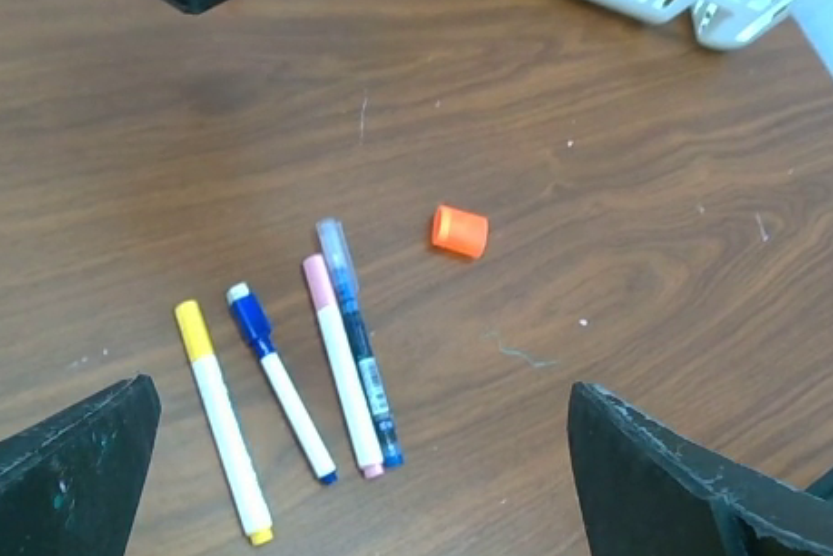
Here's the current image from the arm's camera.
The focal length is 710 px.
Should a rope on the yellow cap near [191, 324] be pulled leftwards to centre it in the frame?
no
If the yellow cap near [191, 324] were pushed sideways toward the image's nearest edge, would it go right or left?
left
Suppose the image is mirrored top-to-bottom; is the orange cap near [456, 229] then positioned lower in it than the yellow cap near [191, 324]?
yes
